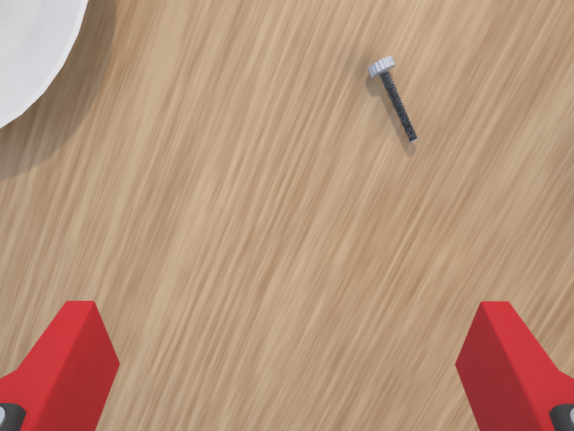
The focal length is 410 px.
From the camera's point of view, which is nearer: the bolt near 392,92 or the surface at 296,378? the bolt near 392,92
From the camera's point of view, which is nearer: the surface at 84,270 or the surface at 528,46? the surface at 528,46
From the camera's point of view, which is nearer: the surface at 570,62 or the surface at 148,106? the surface at 570,62
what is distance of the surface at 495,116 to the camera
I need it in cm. 18.5cm
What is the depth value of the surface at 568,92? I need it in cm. 17.9cm
